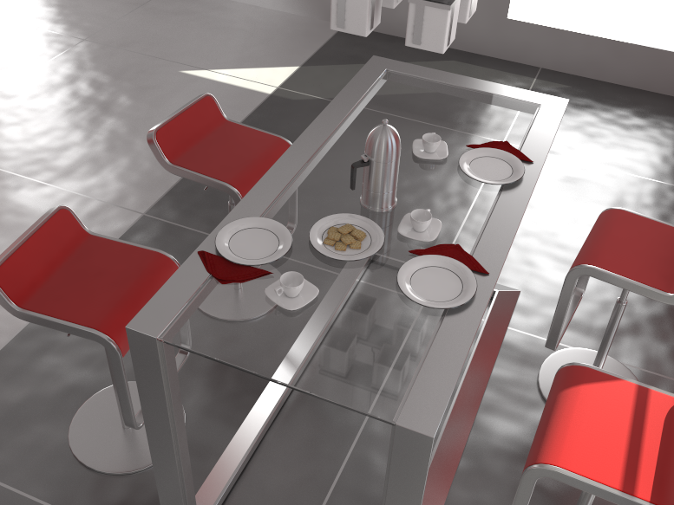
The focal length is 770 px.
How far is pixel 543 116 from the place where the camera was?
2.79 meters

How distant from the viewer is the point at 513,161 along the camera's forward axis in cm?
253

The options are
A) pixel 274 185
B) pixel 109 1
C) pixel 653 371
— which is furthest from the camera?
pixel 109 1

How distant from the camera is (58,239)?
8.15 ft

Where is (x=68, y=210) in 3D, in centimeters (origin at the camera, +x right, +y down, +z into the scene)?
(-88, -14, 254)

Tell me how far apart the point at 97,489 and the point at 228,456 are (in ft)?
1.50

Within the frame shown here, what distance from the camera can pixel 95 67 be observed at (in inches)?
199

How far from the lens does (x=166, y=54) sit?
207 inches

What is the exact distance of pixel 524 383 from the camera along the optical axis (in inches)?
123

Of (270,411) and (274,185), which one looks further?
(270,411)

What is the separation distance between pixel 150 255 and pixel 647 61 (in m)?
3.85

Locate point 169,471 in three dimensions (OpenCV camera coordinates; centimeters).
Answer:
(-49, 64, 226)

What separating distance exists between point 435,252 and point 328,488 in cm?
105

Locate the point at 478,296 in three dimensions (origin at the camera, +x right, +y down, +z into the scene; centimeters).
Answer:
(38, 12, 204)

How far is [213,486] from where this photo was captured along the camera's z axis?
8.78 feet

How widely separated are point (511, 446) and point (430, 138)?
1203 millimetres

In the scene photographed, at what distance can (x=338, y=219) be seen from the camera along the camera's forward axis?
2.25 meters

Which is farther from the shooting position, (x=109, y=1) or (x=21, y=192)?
(x=109, y=1)

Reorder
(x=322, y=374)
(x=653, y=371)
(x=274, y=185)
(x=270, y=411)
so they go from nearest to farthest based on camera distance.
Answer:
1. (x=322, y=374)
2. (x=274, y=185)
3. (x=270, y=411)
4. (x=653, y=371)

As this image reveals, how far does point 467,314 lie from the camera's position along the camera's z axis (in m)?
1.98

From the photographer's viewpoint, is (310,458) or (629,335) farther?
(629,335)

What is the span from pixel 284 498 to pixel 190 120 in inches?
58.0

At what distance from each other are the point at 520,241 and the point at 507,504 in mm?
1506
